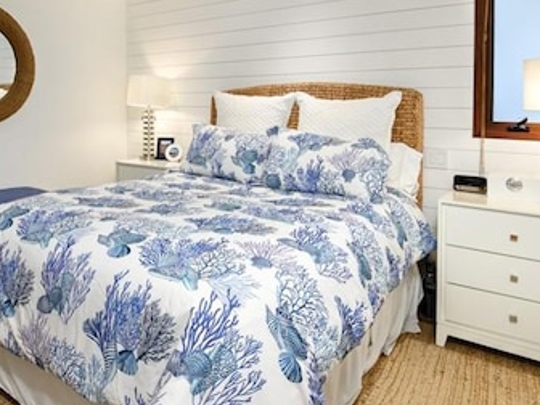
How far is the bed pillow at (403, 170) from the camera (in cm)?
310.7
